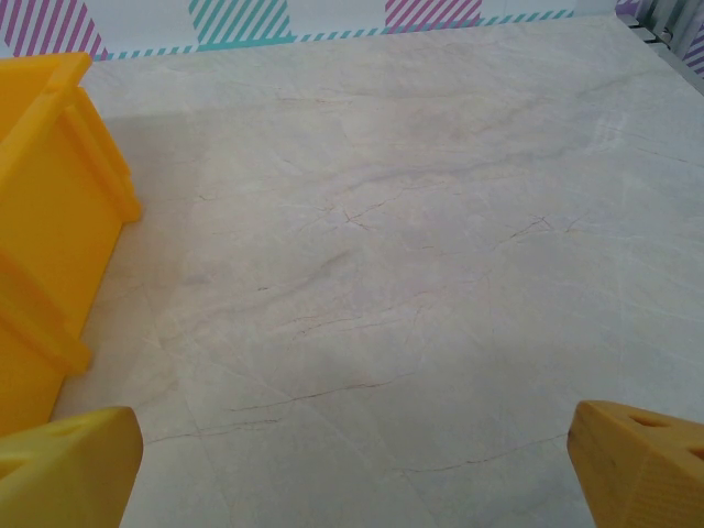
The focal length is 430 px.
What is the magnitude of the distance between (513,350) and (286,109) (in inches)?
8.74

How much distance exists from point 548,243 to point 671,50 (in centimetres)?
30.0

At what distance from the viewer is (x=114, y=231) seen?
223mm

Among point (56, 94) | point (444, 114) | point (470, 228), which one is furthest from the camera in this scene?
point (444, 114)

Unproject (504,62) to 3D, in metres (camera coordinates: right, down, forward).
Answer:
(0.121, -0.156, 0.329)

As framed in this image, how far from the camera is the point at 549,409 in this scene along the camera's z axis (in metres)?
0.16

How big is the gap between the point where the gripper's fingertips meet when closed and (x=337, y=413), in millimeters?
74

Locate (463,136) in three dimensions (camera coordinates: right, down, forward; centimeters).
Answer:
(7.3, -8.1, 27.1)

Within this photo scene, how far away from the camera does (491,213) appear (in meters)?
0.23

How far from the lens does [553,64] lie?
32.2 centimetres

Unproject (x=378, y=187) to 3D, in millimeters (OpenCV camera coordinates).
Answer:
(18, -44, 245)

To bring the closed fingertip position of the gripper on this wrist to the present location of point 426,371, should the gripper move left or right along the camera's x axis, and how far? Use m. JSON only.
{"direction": "right", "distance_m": 0.030}

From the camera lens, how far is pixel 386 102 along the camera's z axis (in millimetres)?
301

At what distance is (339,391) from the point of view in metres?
0.17

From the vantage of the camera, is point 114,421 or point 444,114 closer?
point 114,421

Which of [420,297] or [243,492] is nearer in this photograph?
[243,492]

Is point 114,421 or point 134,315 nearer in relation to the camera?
point 114,421

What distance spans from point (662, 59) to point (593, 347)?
0.27m

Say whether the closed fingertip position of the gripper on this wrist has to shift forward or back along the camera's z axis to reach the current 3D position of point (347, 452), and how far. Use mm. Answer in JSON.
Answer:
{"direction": "forward", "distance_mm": 61}

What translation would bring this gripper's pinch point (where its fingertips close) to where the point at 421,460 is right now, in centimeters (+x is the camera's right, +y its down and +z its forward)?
(2.5, 3.3, 5.8)

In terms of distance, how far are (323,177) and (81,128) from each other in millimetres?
122

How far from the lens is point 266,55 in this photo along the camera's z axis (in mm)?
359

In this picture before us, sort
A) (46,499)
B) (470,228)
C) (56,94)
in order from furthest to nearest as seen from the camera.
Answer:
1. (470,228)
2. (56,94)
3. (46,499)

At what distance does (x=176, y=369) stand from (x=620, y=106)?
0.31 metres

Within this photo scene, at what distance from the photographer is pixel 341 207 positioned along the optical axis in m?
0.24

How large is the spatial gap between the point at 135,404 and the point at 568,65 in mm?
356

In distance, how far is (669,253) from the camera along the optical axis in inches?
7.98
